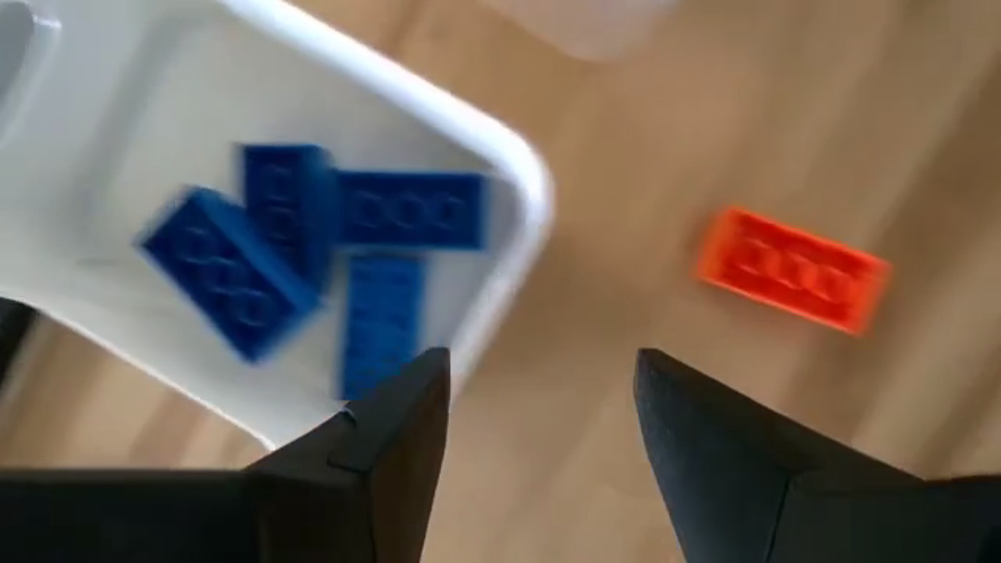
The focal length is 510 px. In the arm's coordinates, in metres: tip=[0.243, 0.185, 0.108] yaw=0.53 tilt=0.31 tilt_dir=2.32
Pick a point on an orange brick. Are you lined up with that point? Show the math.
Orange brick: pixel (793, 269)
Spot straight below the gripper: (547, 316)
Gap right in the picture: about 0.100 m
Gap up in the picture: about 0.021 m
Picture right, in the arm's axes = (cos(yaw), sin(yaw)) = (cos(0.53), sin(0.53)) = (0.863, 0.506)
Picture up, in the arm's axes = (-sin(yaw), cos(yaw)) = (-0.506, 0.863)
Move = gap right * picture right + gap up * picture up = 0.100 * (0.863, 0.506) + 0.021 * (-0.506, 0.863) = (0.076, 0.069) m
New position = tip + move = (0.243, 0.185) + (0.076, 0.069) = (0.319, 0.254) m
Length of the move = sqrt(0.076^2 + 0.069^2) = 0.103 m
Lined up (within 0.02 m)? 0.103 >= 0.02, so no
